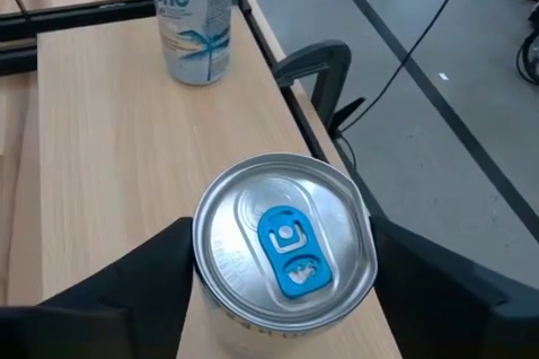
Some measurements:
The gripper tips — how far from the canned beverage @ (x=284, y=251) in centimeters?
1.4
